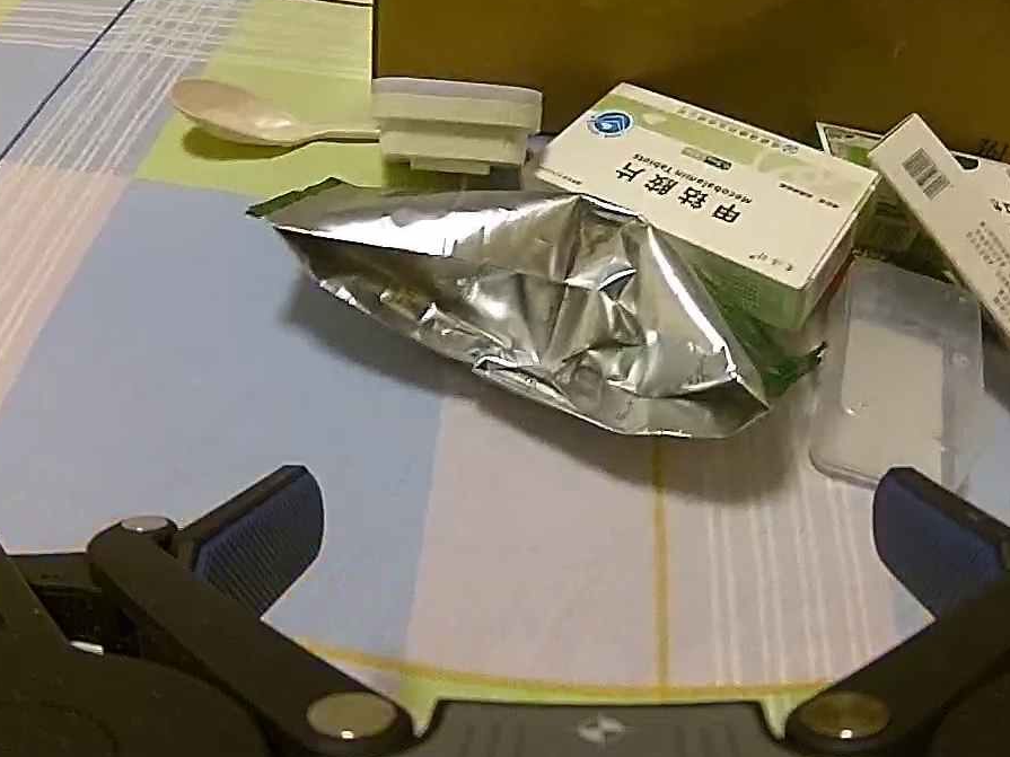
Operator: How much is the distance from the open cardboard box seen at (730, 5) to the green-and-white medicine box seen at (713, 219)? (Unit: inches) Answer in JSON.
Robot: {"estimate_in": 3.9}
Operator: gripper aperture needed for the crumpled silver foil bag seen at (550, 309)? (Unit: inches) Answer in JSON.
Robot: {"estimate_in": 2.5}
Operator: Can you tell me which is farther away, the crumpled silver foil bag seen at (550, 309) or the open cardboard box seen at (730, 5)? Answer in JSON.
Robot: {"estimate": "open cardboard box"}
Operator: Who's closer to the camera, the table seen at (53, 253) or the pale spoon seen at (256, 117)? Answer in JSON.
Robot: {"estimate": "table"}
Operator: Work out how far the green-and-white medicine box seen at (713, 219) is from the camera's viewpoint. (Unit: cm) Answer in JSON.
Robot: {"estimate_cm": 29.5}
